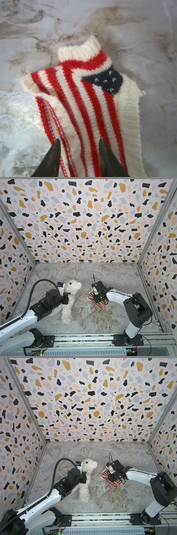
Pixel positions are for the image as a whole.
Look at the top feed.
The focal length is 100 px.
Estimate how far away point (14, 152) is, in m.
0.12
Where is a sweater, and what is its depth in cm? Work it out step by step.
Pixel: (86, 99)
Endpoints: (48, 137), (139, 94)
Size in the image = sqrt((139 - 48)^2 + (137 - 94)^2) = 101 px
True size ≈ 10.7 cm
Distance from the camera = focal length * true size / size in the image = 100 * 10.7 / 101 = 10.6 cm
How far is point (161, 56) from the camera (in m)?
0.11
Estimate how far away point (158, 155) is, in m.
0.11
